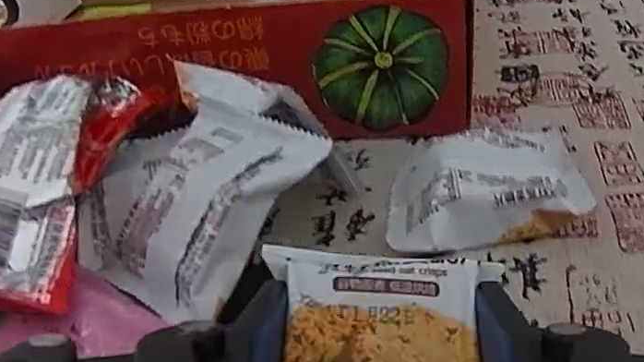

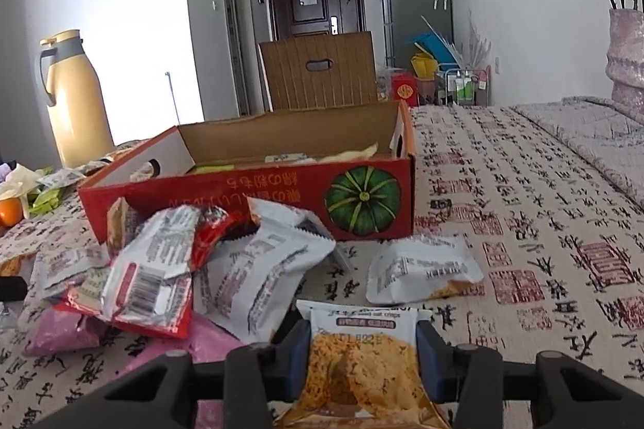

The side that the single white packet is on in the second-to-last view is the right.
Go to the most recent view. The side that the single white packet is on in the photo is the right.
